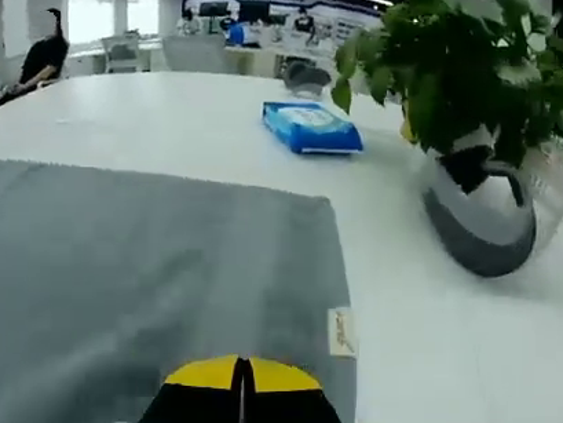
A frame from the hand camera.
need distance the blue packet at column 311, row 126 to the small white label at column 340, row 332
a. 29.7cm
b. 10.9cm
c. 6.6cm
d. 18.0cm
a
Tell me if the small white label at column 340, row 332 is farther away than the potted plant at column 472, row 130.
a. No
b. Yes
a
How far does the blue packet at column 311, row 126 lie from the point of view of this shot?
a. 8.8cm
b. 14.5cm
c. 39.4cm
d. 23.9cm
c
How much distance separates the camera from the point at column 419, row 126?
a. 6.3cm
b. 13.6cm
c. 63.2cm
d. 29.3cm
d
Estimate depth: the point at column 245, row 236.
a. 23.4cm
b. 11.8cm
a
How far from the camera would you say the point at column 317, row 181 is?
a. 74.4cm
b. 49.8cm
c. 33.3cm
c
